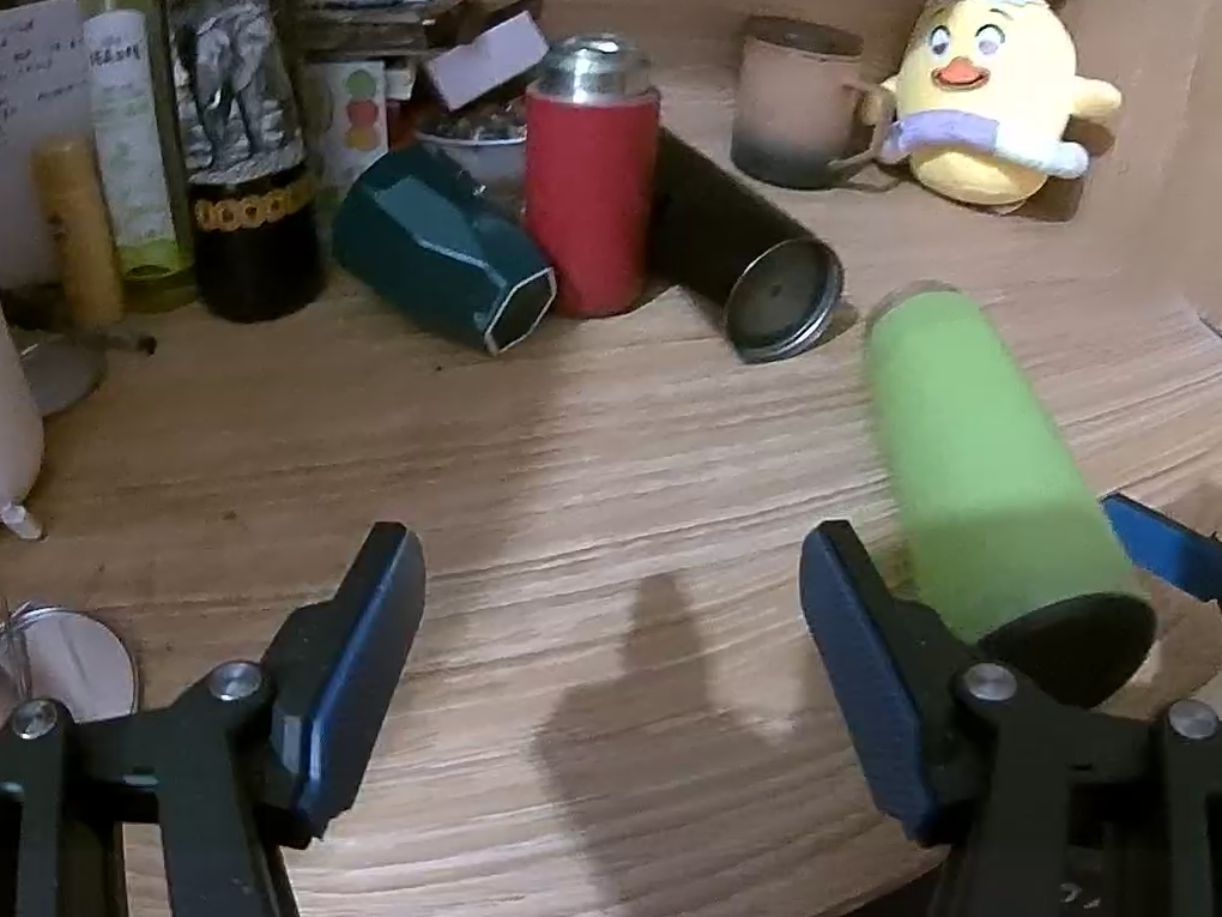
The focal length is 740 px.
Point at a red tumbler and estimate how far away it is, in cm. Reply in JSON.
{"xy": [591, 96], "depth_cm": 30.0}
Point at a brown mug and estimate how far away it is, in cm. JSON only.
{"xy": [797, 96], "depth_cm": 48.4}
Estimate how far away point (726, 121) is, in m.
0.576
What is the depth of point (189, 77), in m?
0.263
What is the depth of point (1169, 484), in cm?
27.1
